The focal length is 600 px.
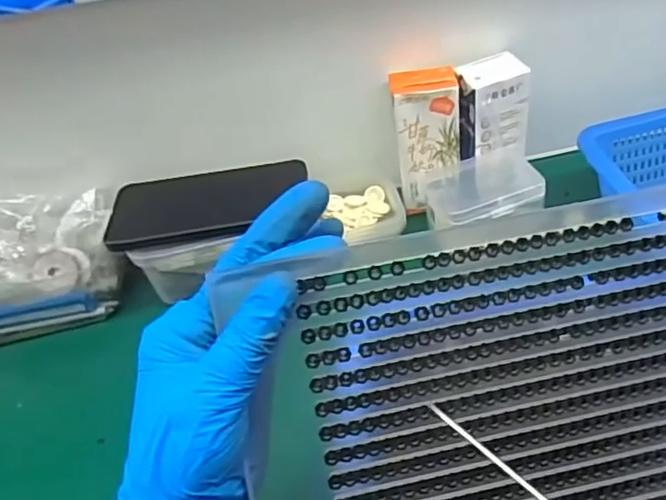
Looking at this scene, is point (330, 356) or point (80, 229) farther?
point (80, 229)

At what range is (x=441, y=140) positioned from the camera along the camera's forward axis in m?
0.512

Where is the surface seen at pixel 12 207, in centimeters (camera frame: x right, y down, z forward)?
(-24.8, -3.4, 50.9)

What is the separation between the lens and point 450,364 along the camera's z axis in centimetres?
25.4

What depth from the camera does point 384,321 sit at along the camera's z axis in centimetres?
25.5

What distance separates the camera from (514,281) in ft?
0.827

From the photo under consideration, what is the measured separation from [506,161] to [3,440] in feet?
1.524

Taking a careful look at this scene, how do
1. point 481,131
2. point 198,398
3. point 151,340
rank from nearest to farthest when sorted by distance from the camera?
1. point 198,398
2. point 151,340
3. point 481,131

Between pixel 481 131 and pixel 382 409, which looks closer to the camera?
pixel 382 409

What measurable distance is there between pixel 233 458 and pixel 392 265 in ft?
0.329

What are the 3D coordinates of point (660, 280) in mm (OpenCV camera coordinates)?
(147, 14, 250)

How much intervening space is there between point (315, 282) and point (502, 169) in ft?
1.079

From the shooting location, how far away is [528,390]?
25.4 centimetres

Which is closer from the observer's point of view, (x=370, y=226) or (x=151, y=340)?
(x=151, y=340)

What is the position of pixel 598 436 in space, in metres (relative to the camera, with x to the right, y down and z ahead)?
(0.118, 0.083, 0.253)

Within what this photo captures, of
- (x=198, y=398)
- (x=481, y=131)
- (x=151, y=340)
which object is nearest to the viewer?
(x=198, y=398)

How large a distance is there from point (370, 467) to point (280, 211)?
117mm

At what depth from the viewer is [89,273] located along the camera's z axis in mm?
536

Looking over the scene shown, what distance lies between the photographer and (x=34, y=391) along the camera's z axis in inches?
20.17

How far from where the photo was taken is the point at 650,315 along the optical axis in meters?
0.251

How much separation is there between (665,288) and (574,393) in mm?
63

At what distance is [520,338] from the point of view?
0.253 m

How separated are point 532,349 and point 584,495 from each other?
0.228ft
